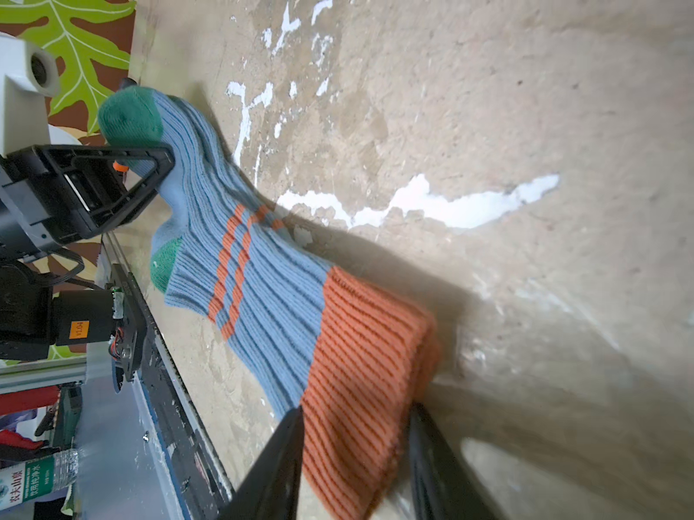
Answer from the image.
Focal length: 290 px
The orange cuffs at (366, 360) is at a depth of 10 cm.
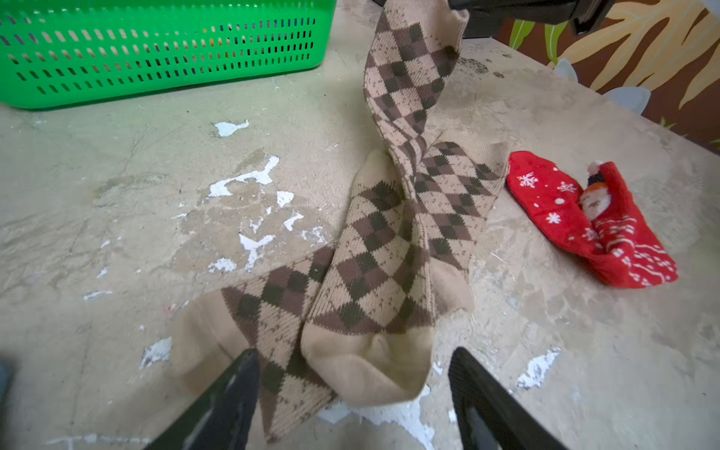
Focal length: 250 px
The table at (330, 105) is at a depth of 28 cm.
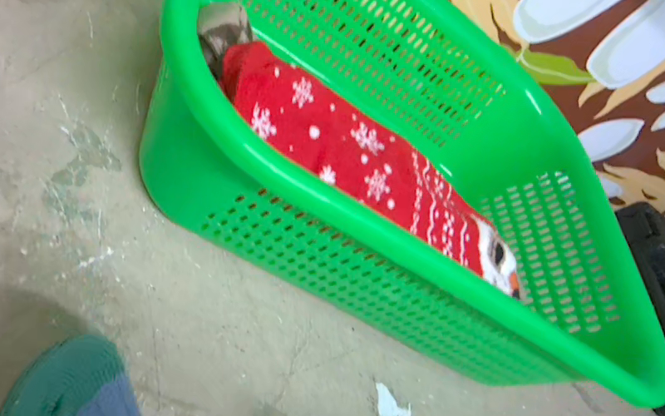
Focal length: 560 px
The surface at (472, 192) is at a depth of 55 cm.
